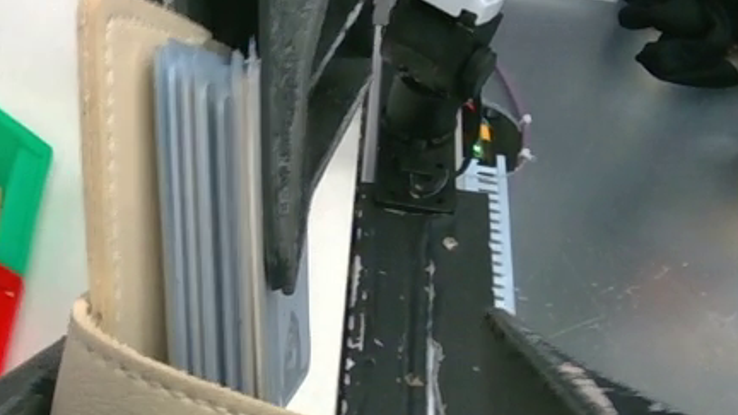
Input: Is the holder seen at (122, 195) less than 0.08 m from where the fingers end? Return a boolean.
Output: True
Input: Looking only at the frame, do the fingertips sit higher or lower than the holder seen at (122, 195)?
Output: Lower
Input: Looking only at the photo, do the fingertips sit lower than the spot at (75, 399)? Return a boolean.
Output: False
